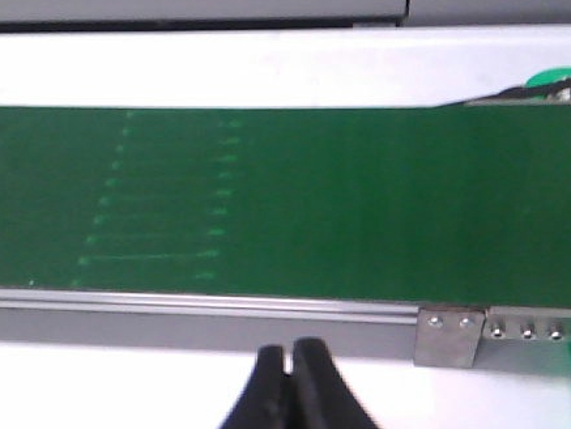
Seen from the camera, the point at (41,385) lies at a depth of 0.396 m.
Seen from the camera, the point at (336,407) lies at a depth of 0.088 m.
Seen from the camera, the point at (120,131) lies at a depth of 0.424 m.
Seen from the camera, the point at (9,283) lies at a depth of 0.360 m.
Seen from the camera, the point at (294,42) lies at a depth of 0.579 m.
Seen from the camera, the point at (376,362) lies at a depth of 0.386 m.
